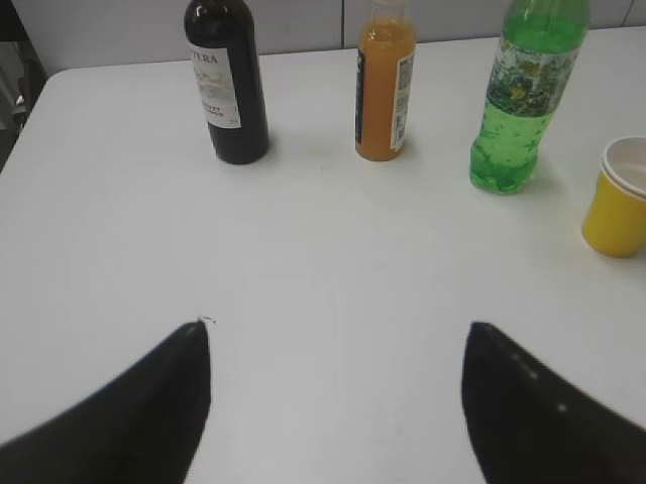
* **fingertip plane to the paper cup at pixel column 619, row 198 (cm):** 26
* **side shift to align with the paper cup at pixel column 619, row 198 (cm; count right as positive):** 21
